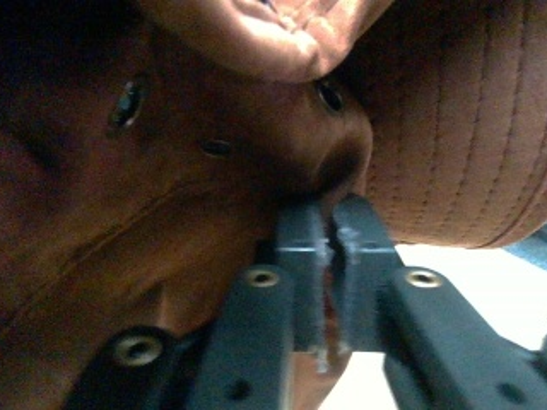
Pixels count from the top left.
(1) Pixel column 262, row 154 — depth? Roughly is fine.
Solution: ~91 mm.
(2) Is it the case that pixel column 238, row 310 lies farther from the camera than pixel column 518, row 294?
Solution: No.
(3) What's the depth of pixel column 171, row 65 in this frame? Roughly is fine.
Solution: ~92 mm.
